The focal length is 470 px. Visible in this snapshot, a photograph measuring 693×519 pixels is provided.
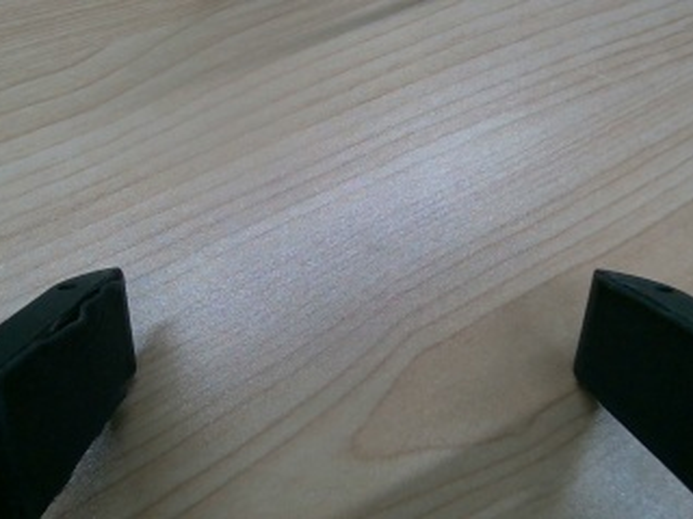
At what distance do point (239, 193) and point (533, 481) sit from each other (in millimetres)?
88

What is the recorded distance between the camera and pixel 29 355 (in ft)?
0.187

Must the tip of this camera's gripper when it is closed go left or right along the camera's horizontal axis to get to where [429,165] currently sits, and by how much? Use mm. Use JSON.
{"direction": "right", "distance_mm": 21}

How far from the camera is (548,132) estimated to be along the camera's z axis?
13.0 cm

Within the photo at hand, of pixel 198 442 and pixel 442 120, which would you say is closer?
pixel 198 442

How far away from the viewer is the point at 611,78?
0.460ft

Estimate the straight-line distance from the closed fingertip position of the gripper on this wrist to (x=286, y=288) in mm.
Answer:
16

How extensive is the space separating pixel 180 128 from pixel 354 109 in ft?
0.154

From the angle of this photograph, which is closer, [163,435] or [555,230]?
[163,435]

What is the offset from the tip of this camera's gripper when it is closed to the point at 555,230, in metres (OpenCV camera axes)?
(0.050, -0.015, 0.003)

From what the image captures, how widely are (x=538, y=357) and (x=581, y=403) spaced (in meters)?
0.012

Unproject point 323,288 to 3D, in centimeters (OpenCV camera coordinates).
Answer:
(-0.5, 0.7, 10.5)

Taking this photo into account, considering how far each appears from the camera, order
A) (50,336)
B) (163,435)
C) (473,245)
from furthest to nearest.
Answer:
(473,245) → (163,435) → (50,336)

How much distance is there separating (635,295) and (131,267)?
0.322 feet

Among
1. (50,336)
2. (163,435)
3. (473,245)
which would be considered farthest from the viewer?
(473,245)

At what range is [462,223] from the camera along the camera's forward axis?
0.115m

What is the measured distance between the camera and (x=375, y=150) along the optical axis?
0.123 meters

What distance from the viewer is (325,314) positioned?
0.337 ft

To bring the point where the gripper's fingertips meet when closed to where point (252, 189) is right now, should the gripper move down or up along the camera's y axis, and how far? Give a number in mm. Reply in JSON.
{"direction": "up", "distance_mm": 25}

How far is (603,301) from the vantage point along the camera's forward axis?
0.083 metres

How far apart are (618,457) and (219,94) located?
0.126 m

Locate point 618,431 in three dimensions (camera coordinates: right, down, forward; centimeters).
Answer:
(5.3, 3.4, 9.7)

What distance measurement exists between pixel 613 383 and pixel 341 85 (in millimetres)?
97

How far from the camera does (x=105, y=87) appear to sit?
126mm

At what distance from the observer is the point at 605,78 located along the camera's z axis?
0.459ft

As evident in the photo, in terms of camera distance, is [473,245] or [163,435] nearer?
[163,435]

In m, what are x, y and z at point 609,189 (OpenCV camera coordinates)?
(0.065, -0.018, 0.123)
